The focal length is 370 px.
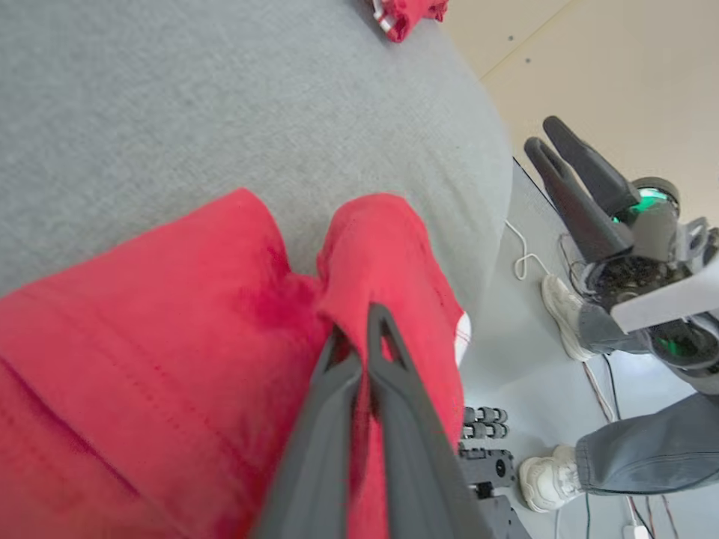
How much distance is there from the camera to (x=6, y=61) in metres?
0.117

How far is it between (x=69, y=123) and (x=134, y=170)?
0.026m

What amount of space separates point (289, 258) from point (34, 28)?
0.130 m

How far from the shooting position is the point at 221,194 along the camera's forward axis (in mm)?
152

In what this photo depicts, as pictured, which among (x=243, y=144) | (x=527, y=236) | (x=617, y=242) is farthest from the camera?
(x=527, y=236)

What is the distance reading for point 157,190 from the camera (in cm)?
13.5

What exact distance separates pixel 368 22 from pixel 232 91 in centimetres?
19.2

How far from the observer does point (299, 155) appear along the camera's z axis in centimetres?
18.8

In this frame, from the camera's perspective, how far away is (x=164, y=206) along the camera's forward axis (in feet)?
0.442

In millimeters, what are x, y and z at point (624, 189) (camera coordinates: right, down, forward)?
(171, -52, 236)

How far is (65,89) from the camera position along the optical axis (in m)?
0.126

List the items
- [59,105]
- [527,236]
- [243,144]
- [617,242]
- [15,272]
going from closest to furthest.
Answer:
[15,272], [59,105], [243,144], [617,242], [527,236]

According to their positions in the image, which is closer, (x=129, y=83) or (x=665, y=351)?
(x=129, y=83)

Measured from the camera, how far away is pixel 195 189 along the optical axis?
145mm

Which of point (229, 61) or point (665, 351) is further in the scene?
point (665, 351)

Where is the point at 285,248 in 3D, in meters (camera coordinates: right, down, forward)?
(-0.033, -0.010, 0.163)

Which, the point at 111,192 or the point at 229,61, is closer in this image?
the point at 111,192

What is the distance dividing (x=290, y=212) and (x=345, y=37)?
0.180 metres

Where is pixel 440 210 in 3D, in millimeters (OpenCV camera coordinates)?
(59, -44, 273)

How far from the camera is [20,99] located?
11.6 cm

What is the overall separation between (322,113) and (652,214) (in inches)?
8.29

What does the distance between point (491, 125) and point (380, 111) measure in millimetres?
213

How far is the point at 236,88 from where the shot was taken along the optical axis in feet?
0.581
